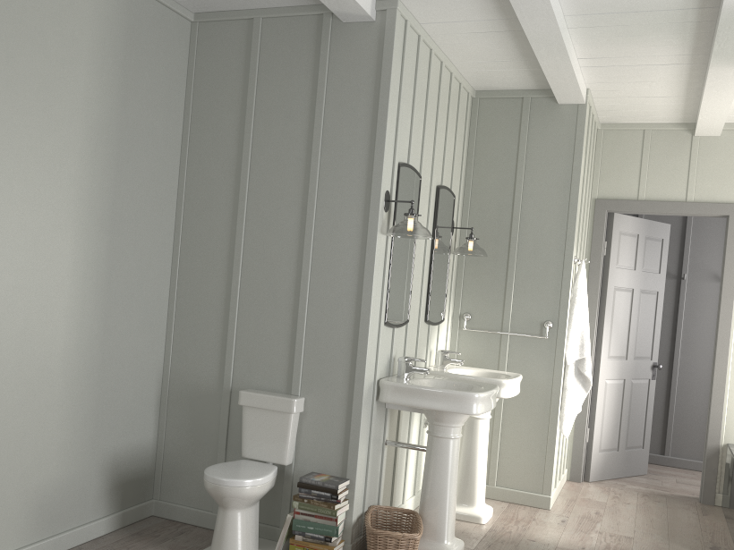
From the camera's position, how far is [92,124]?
361cm

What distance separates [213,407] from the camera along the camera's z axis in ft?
13.7

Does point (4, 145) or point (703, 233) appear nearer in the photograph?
point (4, 145)

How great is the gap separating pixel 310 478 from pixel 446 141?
2.29 metres

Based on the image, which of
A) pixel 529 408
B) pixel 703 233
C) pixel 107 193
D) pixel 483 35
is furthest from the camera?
pixel 703 233

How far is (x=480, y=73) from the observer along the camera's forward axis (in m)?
5.14

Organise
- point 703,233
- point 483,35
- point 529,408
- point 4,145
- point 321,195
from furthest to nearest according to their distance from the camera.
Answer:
point 703,233 > point 529,408 > point 483,35 > point 321,195 > point 4,145

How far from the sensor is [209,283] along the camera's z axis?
4.22 meters

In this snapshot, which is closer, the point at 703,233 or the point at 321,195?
the point at 321,195

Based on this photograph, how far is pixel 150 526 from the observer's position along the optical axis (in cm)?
410

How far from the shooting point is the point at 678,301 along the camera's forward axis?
7.27m

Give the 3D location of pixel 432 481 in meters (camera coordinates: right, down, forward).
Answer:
(0.34, 1.07, 4.12)

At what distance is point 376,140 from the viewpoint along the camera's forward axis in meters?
3.92

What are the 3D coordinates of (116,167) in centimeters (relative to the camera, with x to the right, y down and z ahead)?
(-122, -52, 380)

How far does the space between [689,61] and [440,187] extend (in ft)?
5.02

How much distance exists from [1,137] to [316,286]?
1.64 meters

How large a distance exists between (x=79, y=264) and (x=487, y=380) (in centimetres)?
240

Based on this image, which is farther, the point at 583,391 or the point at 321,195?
the point at 583,391

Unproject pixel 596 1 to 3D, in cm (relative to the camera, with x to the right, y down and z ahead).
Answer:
(106, -127, 381)

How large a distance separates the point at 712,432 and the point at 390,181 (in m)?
3.43

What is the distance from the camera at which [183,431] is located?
4238 mm

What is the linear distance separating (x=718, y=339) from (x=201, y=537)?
401 centimetres

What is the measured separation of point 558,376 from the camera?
17.4ft
